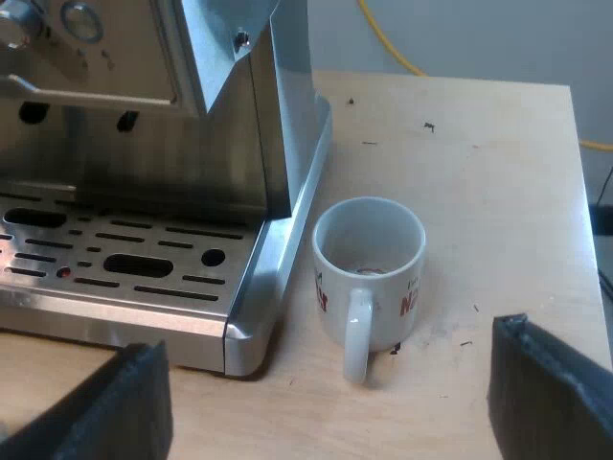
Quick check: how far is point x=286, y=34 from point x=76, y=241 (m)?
Just about 0.237m.
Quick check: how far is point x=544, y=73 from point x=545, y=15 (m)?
Just about 0.141m.
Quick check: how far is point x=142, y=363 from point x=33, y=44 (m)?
Just about 0.248m.
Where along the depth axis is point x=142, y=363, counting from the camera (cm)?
Its depth is about 9.7cm.
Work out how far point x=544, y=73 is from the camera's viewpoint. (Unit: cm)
I'd say 139.5cm.
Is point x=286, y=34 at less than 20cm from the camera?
No
